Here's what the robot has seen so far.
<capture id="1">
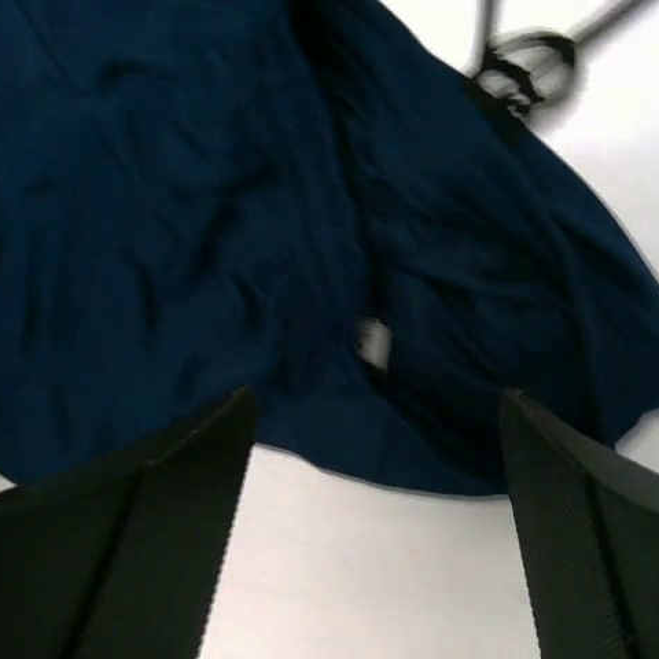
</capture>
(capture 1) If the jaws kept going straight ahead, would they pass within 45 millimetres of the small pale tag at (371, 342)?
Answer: no
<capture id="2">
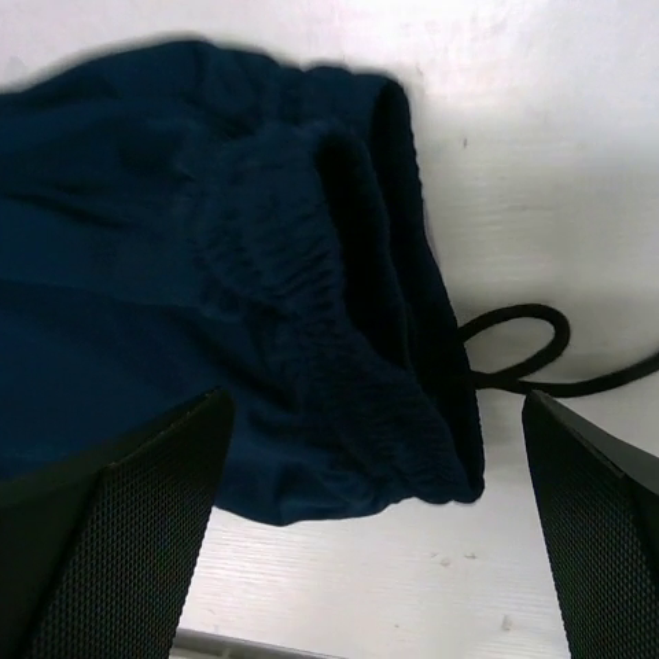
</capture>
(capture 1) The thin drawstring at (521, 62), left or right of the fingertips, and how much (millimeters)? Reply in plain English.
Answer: Compared with the fingertips, the thin drawstring at (521, 62) sits off to the side by 62 millimetres to the right.
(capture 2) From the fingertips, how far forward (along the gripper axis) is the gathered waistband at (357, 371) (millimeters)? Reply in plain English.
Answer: The along-axis distance from the fingertips to the gathered waistband at (357, 371) works out to 29 millimetres.
